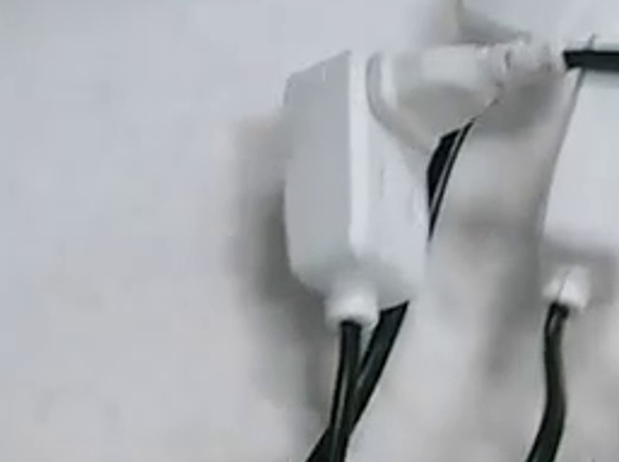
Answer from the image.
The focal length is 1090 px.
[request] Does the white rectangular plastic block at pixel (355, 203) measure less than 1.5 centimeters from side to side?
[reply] No.
